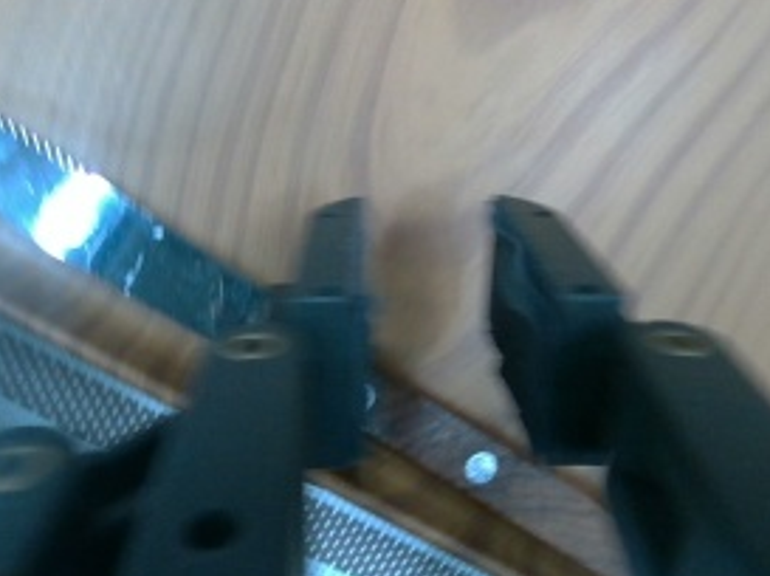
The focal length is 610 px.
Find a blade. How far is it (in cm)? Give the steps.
Location: (80, 221)
Opposite edges: (6, 219), (54, 146)
Apparent size = √((54 − 6)² + (219 − 146)²) = 87 px
True size ≈ 1.6 cm
Distance = focal length × true size ÷ apparent size = 610 × 1.6 ÷ 87 = 11.2 cm
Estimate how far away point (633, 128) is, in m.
0.130
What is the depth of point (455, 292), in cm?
12.6
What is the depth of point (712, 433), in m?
0.061
